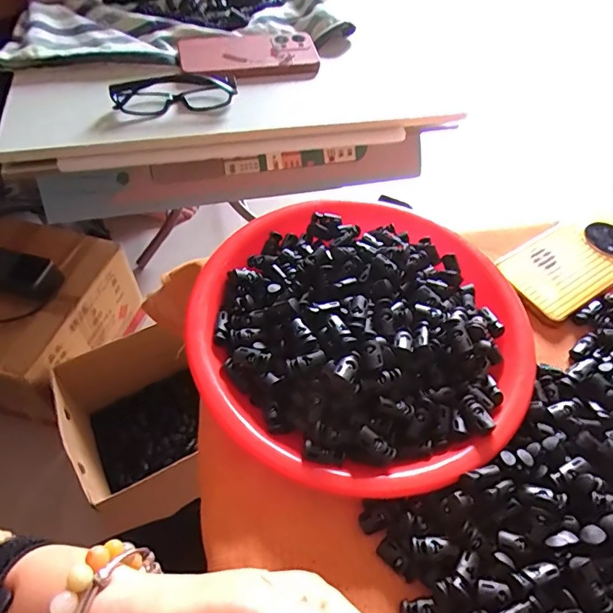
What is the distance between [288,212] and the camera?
1.412 ft

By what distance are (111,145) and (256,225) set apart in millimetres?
197

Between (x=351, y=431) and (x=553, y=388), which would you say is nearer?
(x=351, y=431)

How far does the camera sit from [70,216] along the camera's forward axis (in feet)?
1.97

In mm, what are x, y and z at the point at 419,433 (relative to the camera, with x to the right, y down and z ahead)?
(76, 85, 322)

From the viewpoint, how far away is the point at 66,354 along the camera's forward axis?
763 millimetres

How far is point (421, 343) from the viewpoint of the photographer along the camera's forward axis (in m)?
0.33

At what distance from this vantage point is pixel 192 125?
516 millimetres

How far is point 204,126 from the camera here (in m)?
0.52

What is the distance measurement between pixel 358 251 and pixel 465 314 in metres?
0.10

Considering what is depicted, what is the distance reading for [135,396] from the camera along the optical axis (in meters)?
0.85

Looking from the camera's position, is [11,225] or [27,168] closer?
[27,168]

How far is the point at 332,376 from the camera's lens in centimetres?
31.1

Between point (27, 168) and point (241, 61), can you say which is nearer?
point (27, 168)

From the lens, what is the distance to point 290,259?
1.312 ft

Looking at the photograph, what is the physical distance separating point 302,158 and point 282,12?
23.3cm

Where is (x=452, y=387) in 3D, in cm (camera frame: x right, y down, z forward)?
(10.5, 5.8, 34.4)

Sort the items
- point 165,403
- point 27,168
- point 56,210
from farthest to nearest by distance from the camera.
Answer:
point 165,403 > point 56,210 > point 27,168

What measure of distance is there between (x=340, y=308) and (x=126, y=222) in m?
0.83

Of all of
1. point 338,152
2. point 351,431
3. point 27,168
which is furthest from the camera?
point 338,152

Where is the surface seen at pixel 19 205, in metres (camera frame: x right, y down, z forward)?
(-0.533, -0.187, 0.890)

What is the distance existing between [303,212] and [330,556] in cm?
27.6

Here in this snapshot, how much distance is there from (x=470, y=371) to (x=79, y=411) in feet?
2.09
